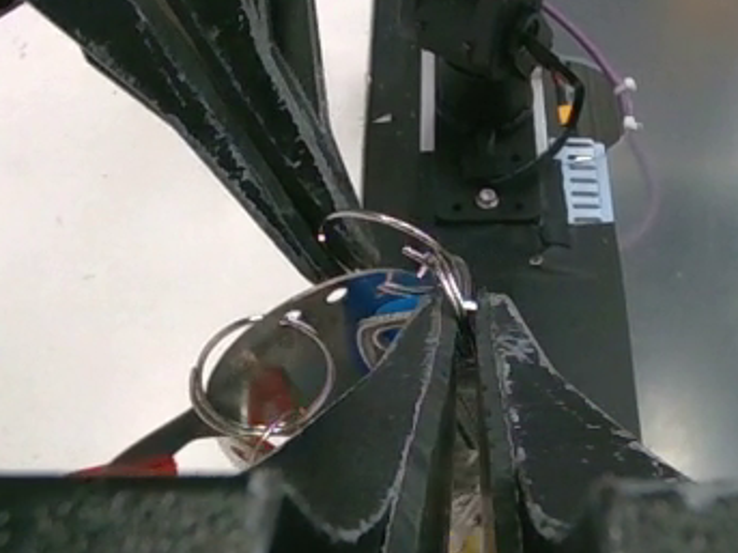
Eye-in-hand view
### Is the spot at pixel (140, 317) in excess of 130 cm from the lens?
Nope.

